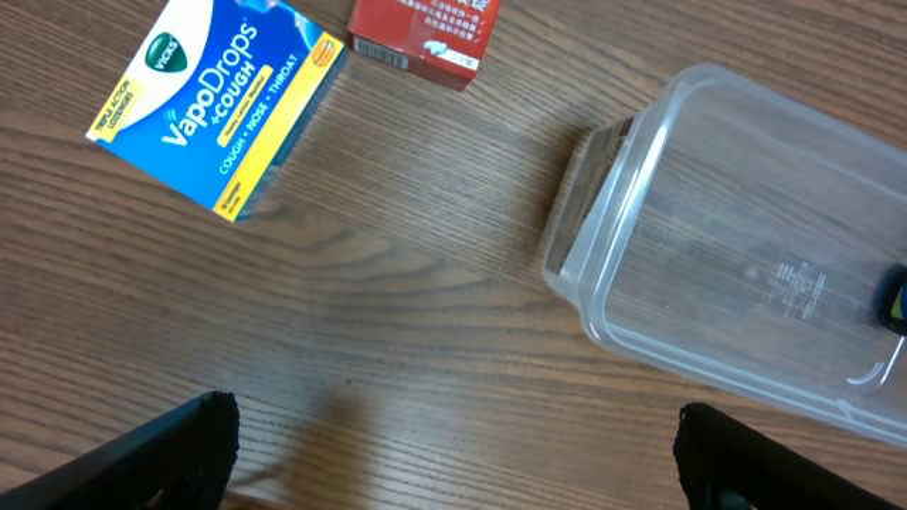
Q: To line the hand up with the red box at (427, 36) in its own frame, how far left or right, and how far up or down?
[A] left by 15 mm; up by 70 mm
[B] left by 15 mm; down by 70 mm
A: [A]
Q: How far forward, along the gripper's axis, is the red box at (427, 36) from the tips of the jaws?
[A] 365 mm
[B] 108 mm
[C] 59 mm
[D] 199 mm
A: [D]
